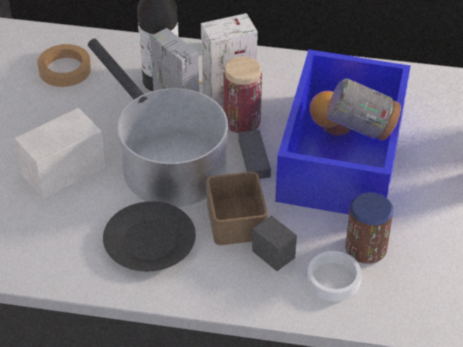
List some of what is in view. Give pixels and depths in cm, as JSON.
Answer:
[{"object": "bin", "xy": [235, 207], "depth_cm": 198.9}]

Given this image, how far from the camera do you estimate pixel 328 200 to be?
1.968 meters

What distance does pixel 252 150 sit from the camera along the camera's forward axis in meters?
2.065

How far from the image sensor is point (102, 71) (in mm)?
2257

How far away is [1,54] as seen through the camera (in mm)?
2293

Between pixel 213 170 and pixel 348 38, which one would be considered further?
pixel 348 38

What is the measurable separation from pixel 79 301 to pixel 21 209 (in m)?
0.244

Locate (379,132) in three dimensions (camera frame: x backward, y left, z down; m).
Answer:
(-1.952, -0.265, -0.073)

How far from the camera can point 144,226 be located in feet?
6.411

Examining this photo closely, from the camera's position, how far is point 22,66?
89.26 inches

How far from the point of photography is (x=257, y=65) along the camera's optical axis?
205.3cm

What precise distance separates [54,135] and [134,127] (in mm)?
160

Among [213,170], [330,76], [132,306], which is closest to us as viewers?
[132,306]

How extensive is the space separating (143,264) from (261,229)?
212 mm

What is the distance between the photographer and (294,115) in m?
1.990

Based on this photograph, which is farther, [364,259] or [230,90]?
[230,90]

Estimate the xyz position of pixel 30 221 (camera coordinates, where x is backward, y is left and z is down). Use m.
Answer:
(-1.967, 0.362, 0.087)

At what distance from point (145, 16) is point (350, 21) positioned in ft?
2.273
